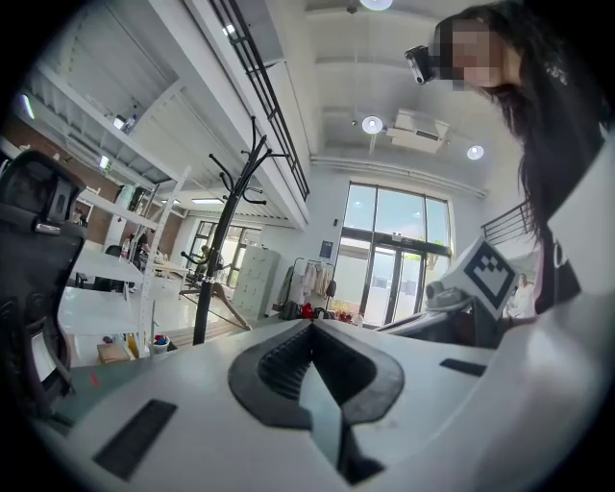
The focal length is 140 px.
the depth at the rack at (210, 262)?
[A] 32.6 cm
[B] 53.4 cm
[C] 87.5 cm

B

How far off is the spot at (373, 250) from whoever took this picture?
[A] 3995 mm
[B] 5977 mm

A

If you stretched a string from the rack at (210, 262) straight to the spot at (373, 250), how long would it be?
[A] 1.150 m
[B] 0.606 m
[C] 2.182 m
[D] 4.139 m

D

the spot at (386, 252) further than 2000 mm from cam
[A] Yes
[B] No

A

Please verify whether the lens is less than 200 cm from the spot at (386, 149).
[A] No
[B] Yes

A

